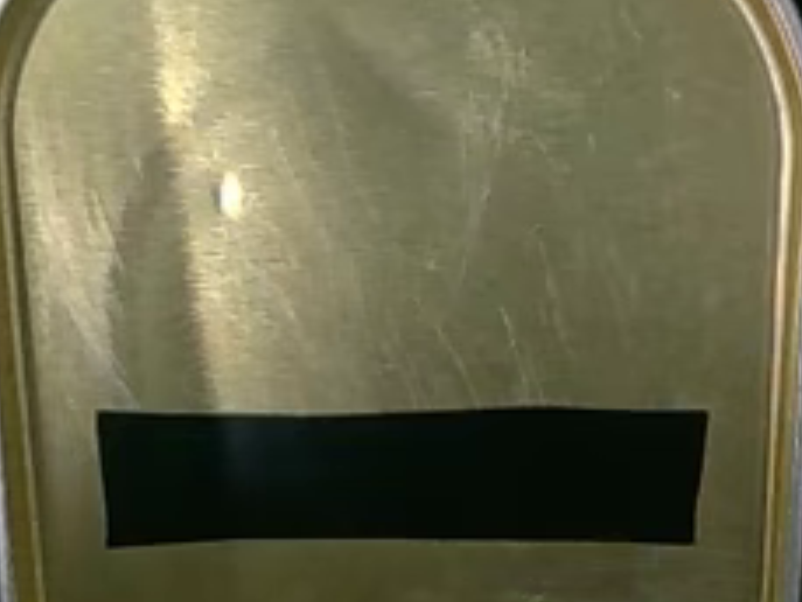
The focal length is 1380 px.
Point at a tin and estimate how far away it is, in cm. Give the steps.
Location: (390, 180)
Endpoints: (1, 526), (796, 526)
Size in the image = 796 − 1 = 795 px
True size ≈ 5.3 cm
Depth = focal length × true size / size in the image = 1380 × 5.3 / 795 = 9.2 cm
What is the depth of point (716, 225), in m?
0.088
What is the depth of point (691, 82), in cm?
8.7
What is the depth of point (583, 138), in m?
0.087
